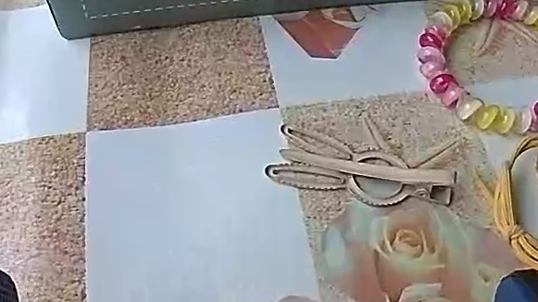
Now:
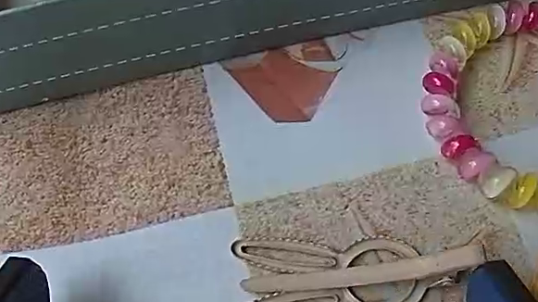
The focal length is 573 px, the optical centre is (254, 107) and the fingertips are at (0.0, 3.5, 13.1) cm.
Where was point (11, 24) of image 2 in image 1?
out of view
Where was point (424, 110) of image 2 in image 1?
[419, 59]
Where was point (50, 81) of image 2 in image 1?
[146, 12]
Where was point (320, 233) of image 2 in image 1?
[340, 130]
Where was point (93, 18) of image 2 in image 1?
out of view
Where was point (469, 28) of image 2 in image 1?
[457, 8]
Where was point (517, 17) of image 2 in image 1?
[493, 5]
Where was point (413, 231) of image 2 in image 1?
[406, 137]
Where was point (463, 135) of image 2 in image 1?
[446, 74]
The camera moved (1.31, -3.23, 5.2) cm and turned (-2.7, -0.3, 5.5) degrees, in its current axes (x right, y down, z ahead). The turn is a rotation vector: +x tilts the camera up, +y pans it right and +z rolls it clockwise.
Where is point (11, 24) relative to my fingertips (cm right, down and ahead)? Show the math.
Same point in image 1: out of view, so can't triangulate
Depth ~ 12.5 cm
Right of the camera ~ -5.7 cm
Down from the camera ~ -2.0 cm
Offset = (right, down, depth) - fingertips = (-5.7, -2.0, 12.5) - (0.0, 3.5, 13.1) = (-5.7, -5.5, -0.6) cm
Would the fingertips close on that exact spot? no
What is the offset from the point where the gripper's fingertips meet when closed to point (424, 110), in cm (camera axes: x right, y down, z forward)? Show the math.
Same point in image 1: (419, 59)
Lens distortion: small
Corrected for the turn = (419, 59) rotated by (2.7, 0.3, -5.5) degrees = (417, 16)
Shift in y = 16 - 110 = -94 px
Pixels from centre = 16 - 107 = -91 px
Depth = (focal length * move down - pixels from centre * move ahead) / shift = (573 * (-3.23) - (-91) * 5.2) / (-94) = (-1850.79 - (-473.2)) / (-94) = -1377.59 / (-94) = 14.7 cm
Right of the camera = (x - centre x) * depth / focal length = (424 - 254) * 14.7 / 573 = 4.4 cm
Down from the camera = (y - centre y) * depth / focal length = (110 - 107) * 14.7 / 573 = 0.1 cm
Offset = (right, down, depth) - fingertips = (4.4, 0.1, 14.7) - (0.0, 3.5, 13.1) = (4.4, -3.4, 1.6) cm
Would the fingertips close on that exact spot? no
